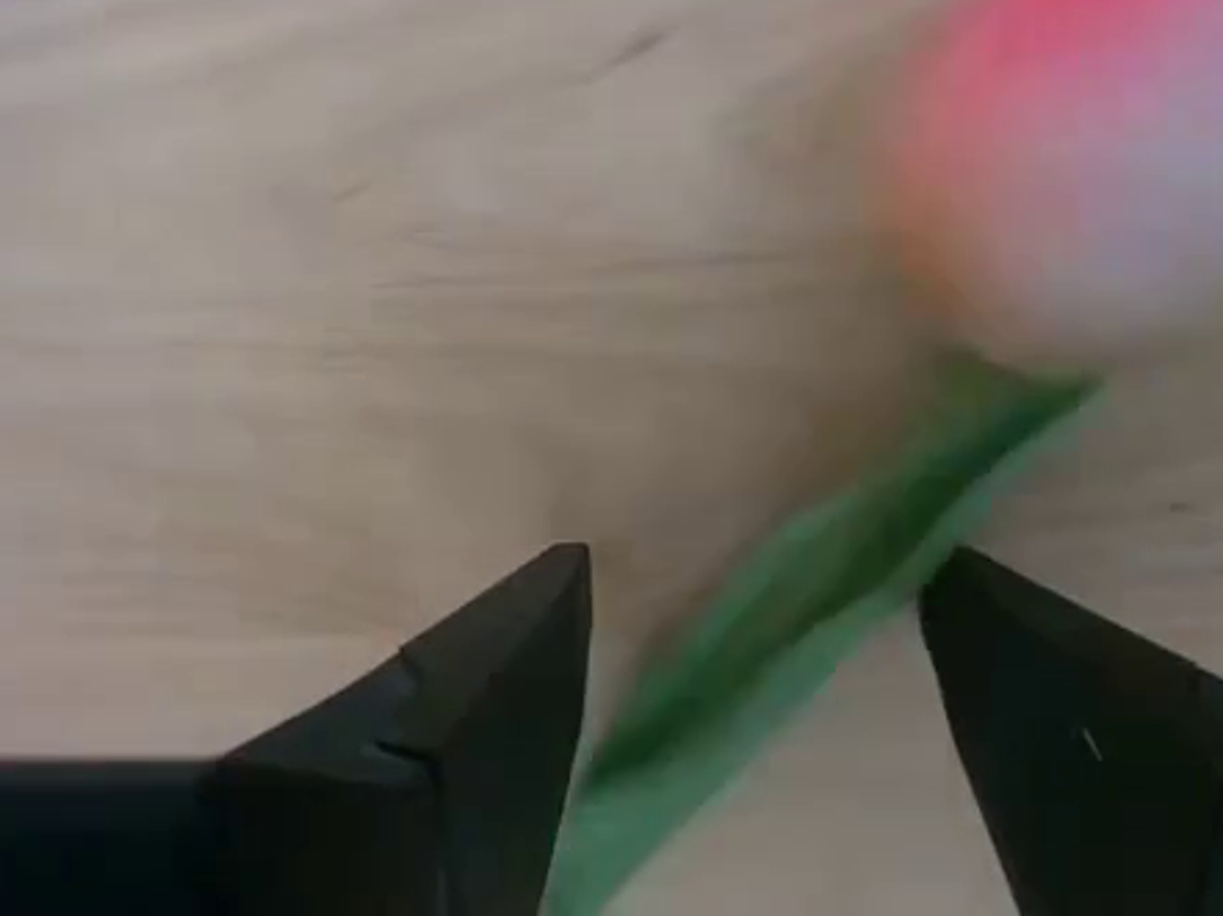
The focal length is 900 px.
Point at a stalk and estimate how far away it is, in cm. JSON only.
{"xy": [825, 585], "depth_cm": 9.5}
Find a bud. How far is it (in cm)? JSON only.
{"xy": [1152, 114], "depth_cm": 7.7}
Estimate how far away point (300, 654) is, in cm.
10.7
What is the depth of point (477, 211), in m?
0.089
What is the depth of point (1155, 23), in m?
0.075
